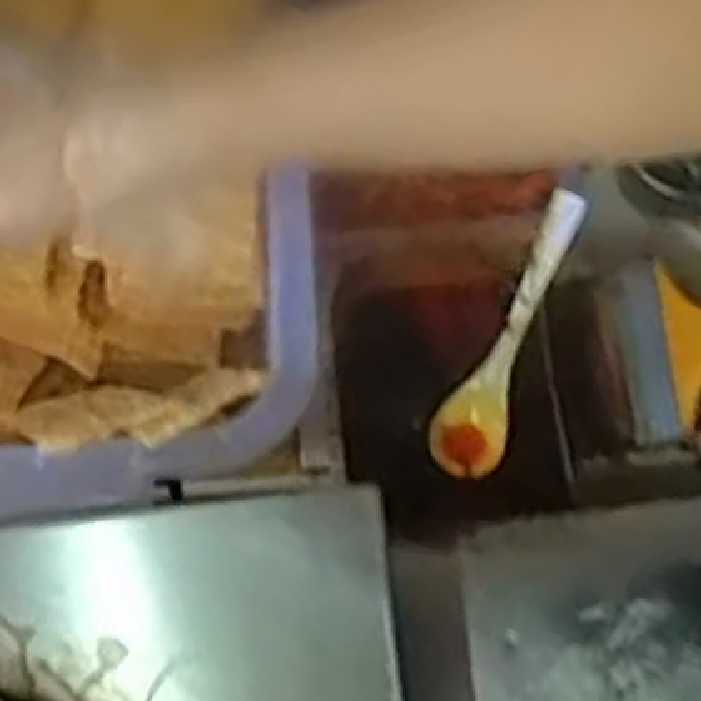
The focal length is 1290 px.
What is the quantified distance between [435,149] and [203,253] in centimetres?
18.6

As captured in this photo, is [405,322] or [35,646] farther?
[405,322]

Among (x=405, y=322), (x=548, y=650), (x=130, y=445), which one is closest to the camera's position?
(x=130, y=445)

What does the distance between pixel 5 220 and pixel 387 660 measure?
0.19m

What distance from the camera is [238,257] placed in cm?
55.6

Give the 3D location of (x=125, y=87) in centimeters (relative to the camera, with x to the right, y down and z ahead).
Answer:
(-6.5, -7.7, 36.9)

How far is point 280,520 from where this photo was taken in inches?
17.68

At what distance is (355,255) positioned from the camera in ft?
2.08

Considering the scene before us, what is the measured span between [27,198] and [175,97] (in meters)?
0.06

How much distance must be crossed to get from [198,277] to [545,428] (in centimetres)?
18.7

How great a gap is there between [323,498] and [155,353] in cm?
20.2

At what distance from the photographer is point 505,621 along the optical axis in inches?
24.30

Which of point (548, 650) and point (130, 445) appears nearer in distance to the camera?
point (130, 445)

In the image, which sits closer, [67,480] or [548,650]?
[67,480]

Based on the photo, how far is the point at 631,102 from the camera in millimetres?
369

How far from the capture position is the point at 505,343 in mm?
636

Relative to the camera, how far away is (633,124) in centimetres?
37.3

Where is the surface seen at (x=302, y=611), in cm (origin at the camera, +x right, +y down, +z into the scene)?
(-1.7, 8.9, 44.5)

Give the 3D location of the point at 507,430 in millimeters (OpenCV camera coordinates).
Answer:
(78, 39, 642)

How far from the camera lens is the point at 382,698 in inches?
17.40

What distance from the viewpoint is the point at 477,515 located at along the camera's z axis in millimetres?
608

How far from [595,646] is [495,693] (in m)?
0.05

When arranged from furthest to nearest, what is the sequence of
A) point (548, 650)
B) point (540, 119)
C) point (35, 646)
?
point (548, 650) > point (35, 646) > point (540, 119)
